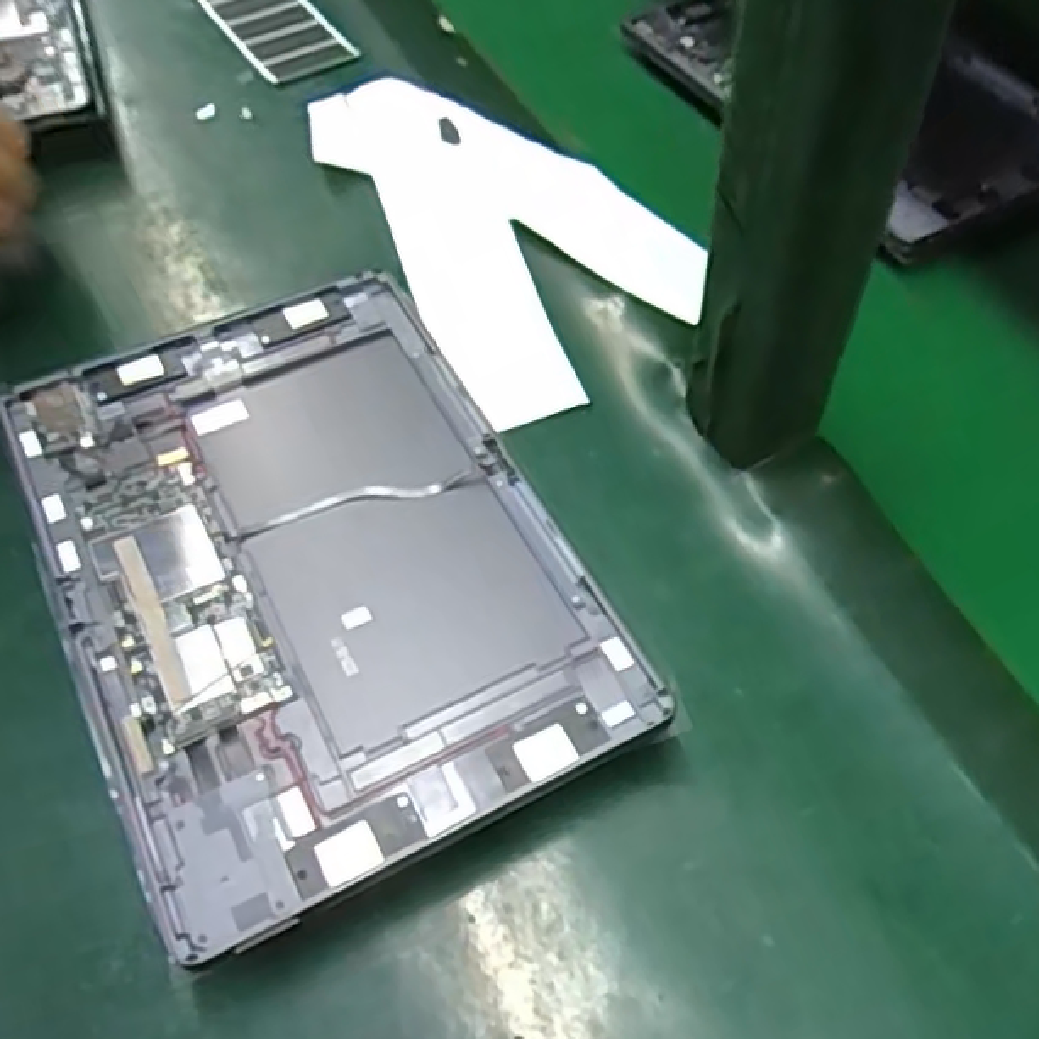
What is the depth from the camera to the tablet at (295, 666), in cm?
34.7
